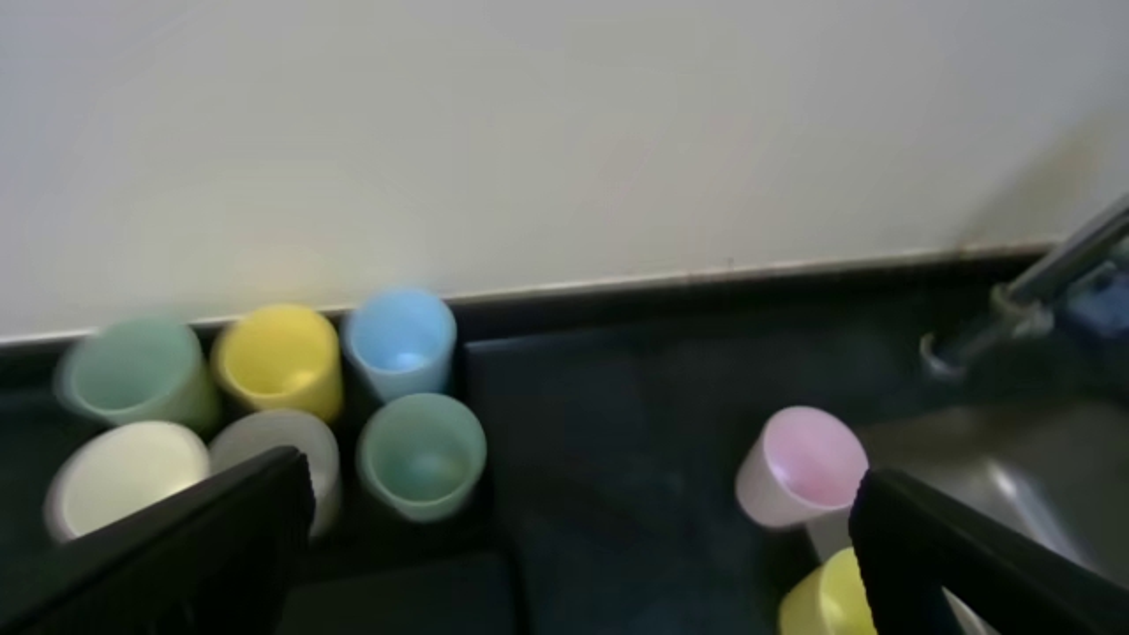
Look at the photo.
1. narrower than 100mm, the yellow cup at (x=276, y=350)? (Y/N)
Y
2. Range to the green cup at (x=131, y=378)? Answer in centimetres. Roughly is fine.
40cm
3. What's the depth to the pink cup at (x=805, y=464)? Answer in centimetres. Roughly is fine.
44cm
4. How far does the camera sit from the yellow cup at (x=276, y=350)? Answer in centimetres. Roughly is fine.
43cm
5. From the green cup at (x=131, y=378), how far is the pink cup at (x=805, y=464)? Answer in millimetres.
500mm
